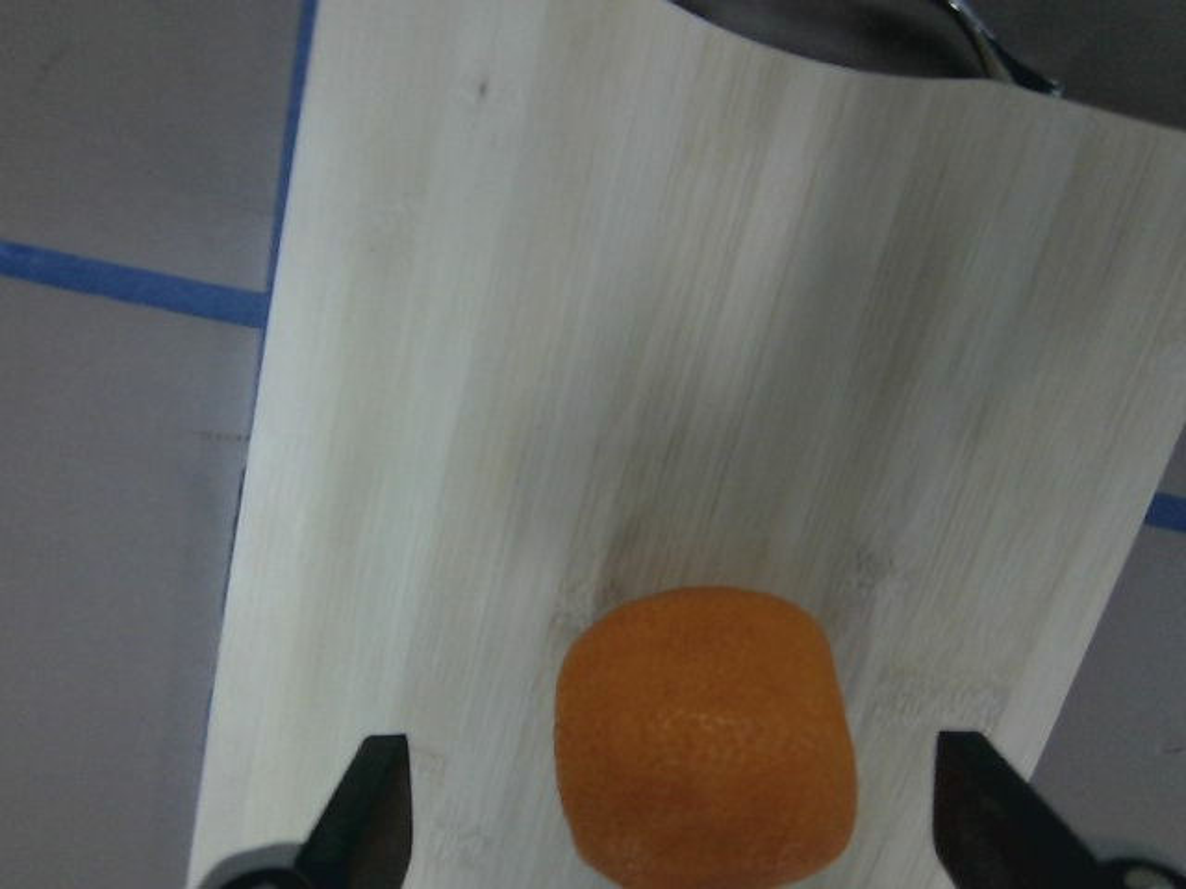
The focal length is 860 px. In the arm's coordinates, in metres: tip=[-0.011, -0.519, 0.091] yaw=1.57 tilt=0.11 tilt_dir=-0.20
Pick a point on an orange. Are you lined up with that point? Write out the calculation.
Orange: pixel (705, 732)
Where the gripper would land: (658, 677)
Offset right in the image ≈ 0.010 m
Offset up in the image ≈ -0.007 m
Image right, in the arm's axes = (cos(yaw), sin(yaw)) = (cos(1.57), sin(1.57)) = (0.001, 1.000)
Image up, in the arm's axes = (-sin(yaw), cos(yaw)) = (-1.000, 0.001)
Move = offset right · image right + offset up · image up = 0.010 · (0.001, 1.000) + (-0.007) · (-1.000, 0.001) = (0.007, 0.010) m
Goal = tip + move = (-0.011, -0.519) + (0.007, 0.010) = (-0.004, -0.509) m
Distance to move = √(0.007² + 0.010²) = 0.012 m
Lined up (within 0.02 m)? 0.012 < 0.02, so yes
